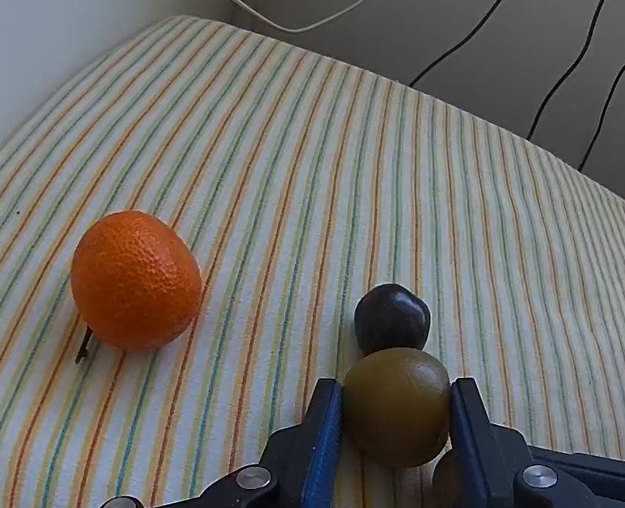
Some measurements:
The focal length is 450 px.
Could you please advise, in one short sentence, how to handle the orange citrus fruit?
Please grip it gently around its sides so that the peel and flesh aren't crushed.
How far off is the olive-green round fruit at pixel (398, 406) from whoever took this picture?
about 10.5 centimeters
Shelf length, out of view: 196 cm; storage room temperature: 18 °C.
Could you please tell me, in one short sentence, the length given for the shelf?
The shelf's length is given as 196 cm.
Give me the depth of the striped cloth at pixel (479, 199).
about 21.7 centimeters
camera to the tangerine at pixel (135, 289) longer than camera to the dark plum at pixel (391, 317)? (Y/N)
N
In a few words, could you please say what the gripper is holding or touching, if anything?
A round olive-green fruit
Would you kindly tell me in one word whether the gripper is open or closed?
Open
